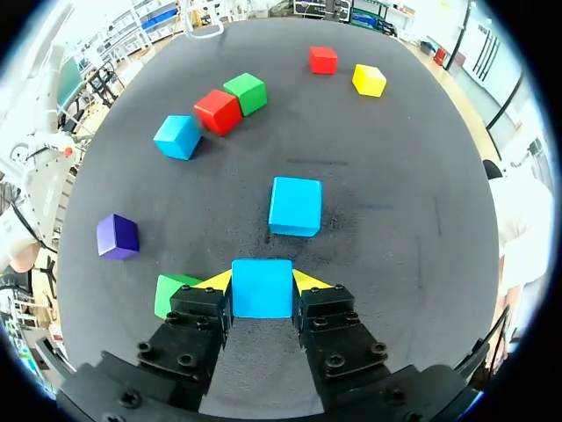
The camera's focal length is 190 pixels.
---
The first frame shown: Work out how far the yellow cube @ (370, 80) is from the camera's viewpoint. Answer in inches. 6.0 inches.
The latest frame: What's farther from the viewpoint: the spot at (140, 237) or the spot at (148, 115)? The spot at (148, 115).
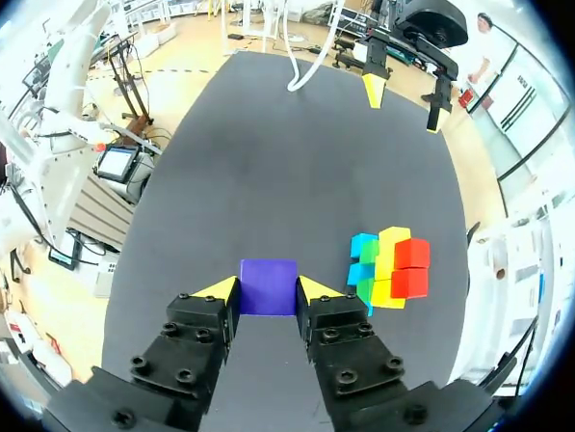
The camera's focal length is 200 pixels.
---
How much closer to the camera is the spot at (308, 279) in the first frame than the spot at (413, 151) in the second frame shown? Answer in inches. 12.3 inches.
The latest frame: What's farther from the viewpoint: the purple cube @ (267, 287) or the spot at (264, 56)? The spot at (264, 56).
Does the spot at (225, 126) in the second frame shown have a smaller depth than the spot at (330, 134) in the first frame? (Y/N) N.
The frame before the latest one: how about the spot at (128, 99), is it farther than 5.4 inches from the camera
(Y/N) Y.
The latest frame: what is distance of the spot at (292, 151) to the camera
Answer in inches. 13.1 inches.
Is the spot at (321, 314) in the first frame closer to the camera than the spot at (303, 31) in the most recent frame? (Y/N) Y.
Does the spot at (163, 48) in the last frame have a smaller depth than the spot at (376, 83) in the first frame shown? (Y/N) N.
